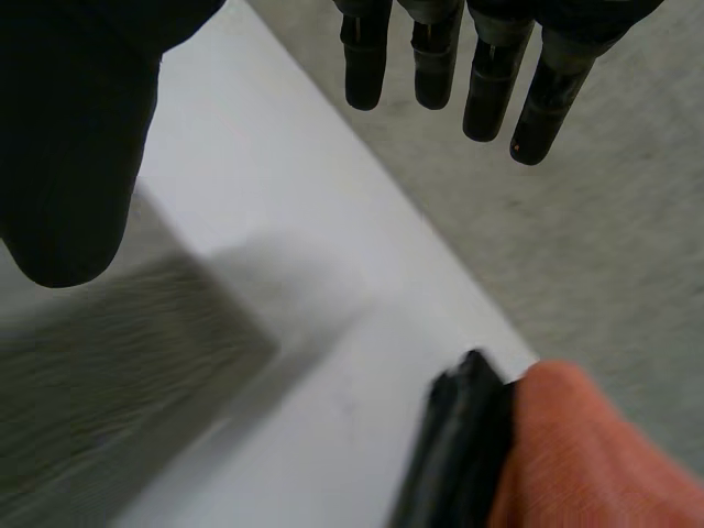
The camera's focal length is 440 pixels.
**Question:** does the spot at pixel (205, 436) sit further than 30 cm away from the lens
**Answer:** nope

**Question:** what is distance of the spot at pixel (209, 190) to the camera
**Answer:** approx. 28.6 cm

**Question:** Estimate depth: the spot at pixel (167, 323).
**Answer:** approx. 20.4 cm

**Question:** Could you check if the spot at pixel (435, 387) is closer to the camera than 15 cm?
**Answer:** nope

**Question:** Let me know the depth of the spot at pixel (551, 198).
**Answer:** approx. 54.0 cm

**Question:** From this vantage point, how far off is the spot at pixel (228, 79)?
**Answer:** approx. 40.9 cm

